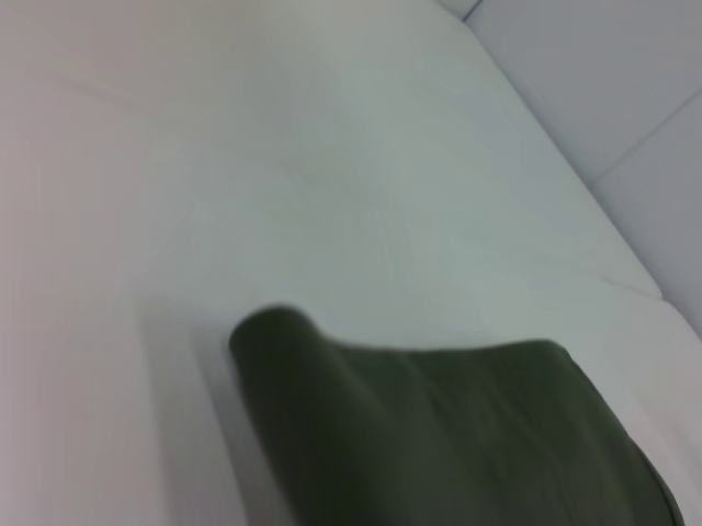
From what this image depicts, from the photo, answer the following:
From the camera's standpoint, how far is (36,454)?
19.8 centimetres

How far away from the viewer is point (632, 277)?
0.78 metres

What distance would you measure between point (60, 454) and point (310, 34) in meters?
0.48

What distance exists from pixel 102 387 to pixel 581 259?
1.893 ft

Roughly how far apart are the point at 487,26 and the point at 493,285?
729 mm

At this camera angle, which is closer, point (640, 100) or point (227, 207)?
point (227, 207)

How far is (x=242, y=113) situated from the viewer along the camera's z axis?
41.8 cm

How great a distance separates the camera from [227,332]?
0.928 ft

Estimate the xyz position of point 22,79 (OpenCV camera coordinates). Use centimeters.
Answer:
(-14.4, -8.4, 30.3)

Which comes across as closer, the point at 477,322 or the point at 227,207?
the point at 227,207

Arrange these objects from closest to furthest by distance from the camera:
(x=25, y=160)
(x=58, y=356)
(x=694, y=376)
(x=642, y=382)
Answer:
(x=58, y=356)
(x=25, y=160)
(x=642, y=382)
(x=694, y=376)

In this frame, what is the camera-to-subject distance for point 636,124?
2.961ft

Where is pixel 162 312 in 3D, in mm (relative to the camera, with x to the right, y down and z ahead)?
(-72, 18, 267)

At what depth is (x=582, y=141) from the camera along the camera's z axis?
95.3 centimetres

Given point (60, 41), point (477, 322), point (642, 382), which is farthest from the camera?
point (642, 382)

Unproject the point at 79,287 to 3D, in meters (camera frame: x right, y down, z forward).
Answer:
(-0.097, 0.008, 0.249)

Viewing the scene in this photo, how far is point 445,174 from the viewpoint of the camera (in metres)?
0.59

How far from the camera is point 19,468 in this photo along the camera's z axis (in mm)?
192

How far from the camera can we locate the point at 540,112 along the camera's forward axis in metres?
1.01

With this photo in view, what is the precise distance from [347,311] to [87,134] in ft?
0.50

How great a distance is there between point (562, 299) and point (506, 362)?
0.621ft

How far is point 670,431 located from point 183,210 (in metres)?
0.44

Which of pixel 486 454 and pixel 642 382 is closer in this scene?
pixel 486 454
